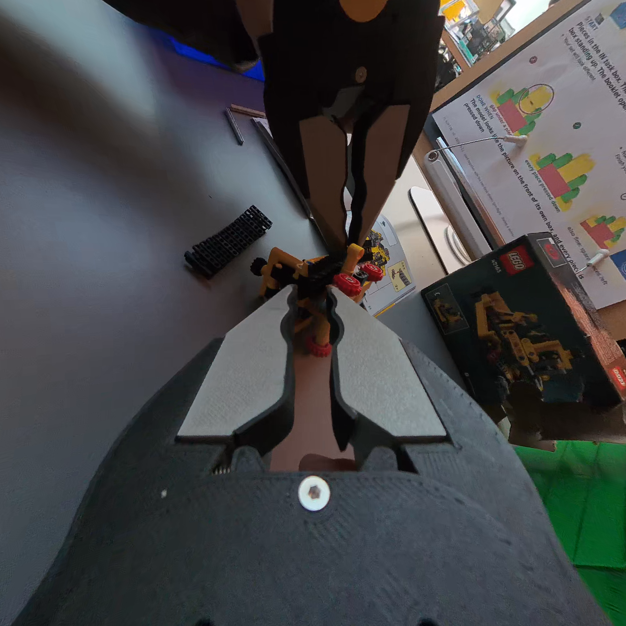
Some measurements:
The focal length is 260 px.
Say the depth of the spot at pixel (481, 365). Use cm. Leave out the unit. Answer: 27.8
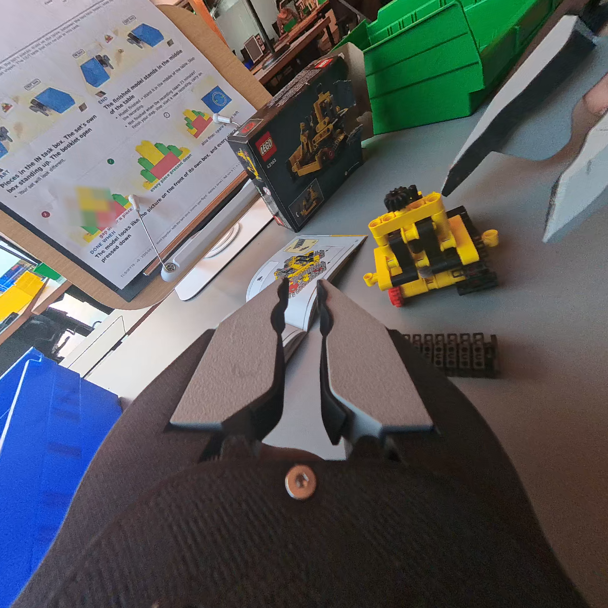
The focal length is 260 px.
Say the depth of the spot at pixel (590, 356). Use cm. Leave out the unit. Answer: 12.1
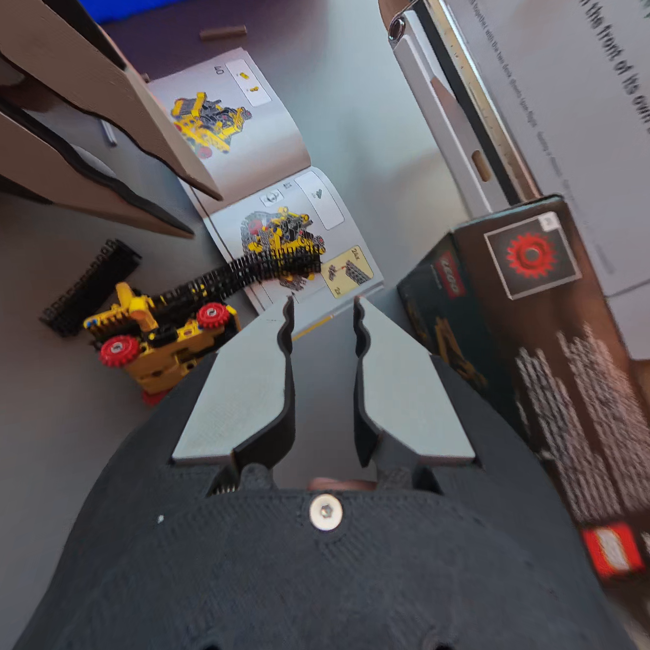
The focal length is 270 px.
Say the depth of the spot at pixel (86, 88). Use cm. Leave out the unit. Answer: 11.5
